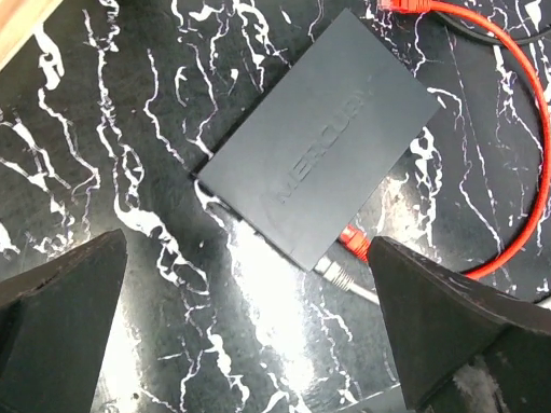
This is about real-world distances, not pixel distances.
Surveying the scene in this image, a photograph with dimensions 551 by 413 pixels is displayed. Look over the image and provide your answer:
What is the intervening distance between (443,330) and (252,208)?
0.603ft

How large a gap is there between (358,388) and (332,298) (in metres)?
0.071

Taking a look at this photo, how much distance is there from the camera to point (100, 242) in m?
0.127

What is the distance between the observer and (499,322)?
0.256 ft

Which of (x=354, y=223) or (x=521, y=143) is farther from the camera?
(x=521, y=143)

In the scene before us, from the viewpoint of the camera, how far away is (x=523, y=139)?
0.357 metres

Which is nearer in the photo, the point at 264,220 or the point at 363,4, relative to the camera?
the point at 264,220

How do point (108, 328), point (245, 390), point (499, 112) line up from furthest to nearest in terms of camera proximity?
1. point (499, 112)
2. point (245, 390)
3. point (108, 328)

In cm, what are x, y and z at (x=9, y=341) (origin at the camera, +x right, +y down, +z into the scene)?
(-4.9, 2.5, 7.5)

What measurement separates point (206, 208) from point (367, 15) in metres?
0.193

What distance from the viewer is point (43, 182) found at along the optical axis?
0.264 m

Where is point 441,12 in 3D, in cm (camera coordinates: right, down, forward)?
(13.1, -15.4, 33.2)

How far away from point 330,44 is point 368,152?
7.8 centimetres

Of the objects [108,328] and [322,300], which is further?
[322,300]

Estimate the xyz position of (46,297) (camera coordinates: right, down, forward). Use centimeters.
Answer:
(-5.0, 2.0, 8.9)

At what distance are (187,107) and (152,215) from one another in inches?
3.07

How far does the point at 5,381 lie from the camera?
75mm

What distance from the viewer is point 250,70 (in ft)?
0.978

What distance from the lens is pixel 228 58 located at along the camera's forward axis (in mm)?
294

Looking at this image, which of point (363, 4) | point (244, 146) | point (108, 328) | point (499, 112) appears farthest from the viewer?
point (499, 112)

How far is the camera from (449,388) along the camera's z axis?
3.81 inches

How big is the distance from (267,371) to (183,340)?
2.53 inches

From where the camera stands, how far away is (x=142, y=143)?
0.917ft
